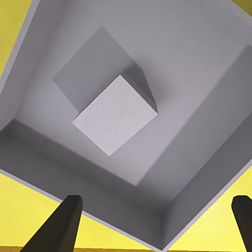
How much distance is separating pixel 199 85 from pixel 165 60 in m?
0.047

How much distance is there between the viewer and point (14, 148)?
27.4cm

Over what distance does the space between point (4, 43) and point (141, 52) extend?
0.485ft

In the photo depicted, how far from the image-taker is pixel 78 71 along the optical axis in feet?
0.831

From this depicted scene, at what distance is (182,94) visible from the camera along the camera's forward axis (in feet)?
0.827

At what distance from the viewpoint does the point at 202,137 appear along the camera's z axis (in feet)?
0.885

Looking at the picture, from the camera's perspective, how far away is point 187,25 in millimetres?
226

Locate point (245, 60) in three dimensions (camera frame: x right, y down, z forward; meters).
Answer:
(0.127, -0.069, 0.233)

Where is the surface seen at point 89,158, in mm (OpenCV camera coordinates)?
(-47, 41, 294)

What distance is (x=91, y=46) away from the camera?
0.242 m

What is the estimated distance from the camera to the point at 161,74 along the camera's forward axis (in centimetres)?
24.6

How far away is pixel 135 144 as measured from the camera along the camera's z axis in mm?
281

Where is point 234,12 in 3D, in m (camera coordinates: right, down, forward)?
(0.083, -0.087, 0.168)

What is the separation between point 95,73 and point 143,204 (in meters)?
0.188

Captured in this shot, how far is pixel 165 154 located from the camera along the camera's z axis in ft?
0.927

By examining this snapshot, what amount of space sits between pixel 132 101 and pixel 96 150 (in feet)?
0.302
